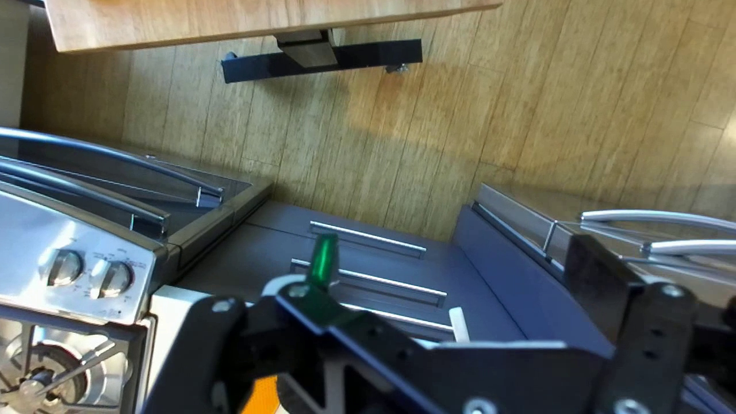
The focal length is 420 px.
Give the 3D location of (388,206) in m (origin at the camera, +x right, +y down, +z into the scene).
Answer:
(0.065, -0.007, 1.540)

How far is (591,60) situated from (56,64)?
1.798m

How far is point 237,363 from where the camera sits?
0.329 feet

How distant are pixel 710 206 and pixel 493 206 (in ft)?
3.004

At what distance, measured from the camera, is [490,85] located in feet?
4.780

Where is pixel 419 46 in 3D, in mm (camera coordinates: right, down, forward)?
(152, -505, 1312)

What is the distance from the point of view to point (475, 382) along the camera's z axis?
79 millimetres

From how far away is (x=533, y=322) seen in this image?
860 mm

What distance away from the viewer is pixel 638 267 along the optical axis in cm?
67.7

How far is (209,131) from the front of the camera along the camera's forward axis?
4.821 ft

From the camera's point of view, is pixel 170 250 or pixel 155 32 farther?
pixel 170 250

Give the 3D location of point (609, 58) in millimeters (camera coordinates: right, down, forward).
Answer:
(820, -515, 1447)

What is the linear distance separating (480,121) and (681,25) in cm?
73.7

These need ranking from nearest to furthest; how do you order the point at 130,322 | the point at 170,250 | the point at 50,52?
1. the point at 130,322
2. the point at 170,250
3. the point at 50,52

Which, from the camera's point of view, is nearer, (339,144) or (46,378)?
(46,378)

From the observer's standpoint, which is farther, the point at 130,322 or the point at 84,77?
the point at 84,77

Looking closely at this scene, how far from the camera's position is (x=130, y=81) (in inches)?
56.02

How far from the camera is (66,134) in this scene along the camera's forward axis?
4.790ft

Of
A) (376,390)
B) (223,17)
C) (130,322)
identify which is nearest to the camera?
(376,390)

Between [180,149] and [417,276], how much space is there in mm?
971

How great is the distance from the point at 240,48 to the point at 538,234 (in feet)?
3.629

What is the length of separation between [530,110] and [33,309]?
144.7cm

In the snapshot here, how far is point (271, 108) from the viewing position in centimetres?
145.6
